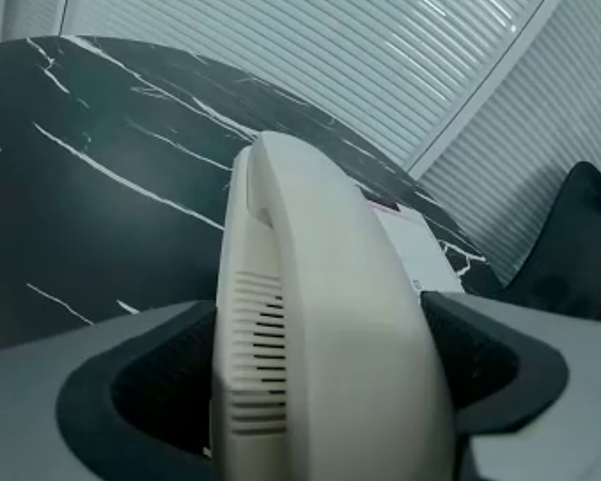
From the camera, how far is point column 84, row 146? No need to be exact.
about 16 centimeters
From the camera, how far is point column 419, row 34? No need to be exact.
about 39 centimeters
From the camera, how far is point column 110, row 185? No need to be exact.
about 16 centimeters
